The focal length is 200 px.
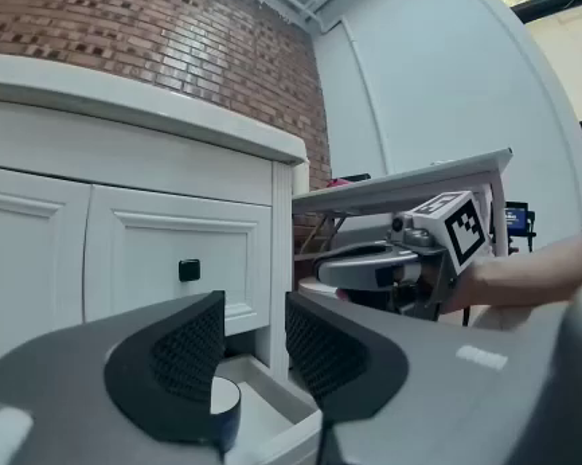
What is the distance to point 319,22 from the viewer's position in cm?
126.5

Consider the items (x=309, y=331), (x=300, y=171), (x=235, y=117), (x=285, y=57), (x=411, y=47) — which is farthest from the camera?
(x=285, y=57)

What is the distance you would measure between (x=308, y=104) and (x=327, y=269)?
1.40 m

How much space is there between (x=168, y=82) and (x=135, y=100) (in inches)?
27.27

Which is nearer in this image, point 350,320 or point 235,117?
point 350,320

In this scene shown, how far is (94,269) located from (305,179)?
2.530 ft

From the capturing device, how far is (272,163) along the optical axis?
379mm

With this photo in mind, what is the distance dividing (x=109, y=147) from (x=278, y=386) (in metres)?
0.45

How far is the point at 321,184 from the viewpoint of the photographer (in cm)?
130.0

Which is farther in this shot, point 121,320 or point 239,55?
point 239,55

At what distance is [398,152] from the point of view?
1.07 m

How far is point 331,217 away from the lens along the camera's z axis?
3.577 ft

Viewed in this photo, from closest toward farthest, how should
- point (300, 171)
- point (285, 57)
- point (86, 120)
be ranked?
1. point (86, 120)
2. point (300, 171)
3. point (285, 57)

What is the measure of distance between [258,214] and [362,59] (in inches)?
59.78

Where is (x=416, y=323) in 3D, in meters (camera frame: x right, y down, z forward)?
(0.053, 0.039, 0.080)

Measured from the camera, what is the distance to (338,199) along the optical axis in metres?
0.68

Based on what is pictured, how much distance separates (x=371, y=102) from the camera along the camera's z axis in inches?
44.49

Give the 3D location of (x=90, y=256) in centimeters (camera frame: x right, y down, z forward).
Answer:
(-23.9, 3.9, 17.7)

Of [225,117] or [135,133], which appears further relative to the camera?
[225,117]

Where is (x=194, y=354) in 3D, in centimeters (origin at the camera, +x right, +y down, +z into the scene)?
(-4.6, 6.3, 8.9)

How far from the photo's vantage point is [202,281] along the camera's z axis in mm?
283

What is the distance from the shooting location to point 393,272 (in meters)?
0.20

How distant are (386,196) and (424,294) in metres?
0.47
